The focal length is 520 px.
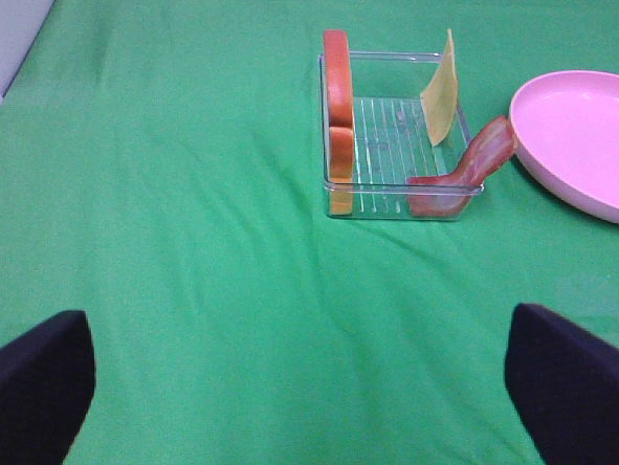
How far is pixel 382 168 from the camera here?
50.0 cm

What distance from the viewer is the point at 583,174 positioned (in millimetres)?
502

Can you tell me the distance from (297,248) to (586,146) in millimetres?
320

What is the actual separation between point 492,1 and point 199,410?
0.65 m

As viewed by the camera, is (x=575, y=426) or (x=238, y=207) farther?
(x=238, y=207)

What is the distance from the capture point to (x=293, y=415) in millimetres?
352

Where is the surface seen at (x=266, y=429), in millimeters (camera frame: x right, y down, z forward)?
(-28, 129, 346)

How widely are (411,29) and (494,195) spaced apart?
0.28 metres

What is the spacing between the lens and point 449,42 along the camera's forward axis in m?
0.49

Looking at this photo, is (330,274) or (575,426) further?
(330,274)

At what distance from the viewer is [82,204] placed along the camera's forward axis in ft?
1.48

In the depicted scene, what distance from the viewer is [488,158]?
419 millimetres

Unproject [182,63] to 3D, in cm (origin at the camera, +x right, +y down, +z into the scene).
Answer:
(-14.6, -19.5, 58.6)

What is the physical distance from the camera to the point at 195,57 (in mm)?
595

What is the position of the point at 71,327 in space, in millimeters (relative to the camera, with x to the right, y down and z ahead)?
(-50, 20, 109)

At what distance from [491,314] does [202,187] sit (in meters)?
0.27

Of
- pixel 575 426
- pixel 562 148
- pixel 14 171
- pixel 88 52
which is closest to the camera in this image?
pixel 575 426

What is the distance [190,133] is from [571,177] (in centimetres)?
37.3

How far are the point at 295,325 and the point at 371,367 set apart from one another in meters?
0.06

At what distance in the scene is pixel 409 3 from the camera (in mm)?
694

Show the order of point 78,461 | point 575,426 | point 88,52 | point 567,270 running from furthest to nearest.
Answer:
point 88,52
point 567,270
point 78,461
point 575,426

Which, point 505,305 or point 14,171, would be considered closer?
point 505,305

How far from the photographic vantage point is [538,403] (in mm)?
111
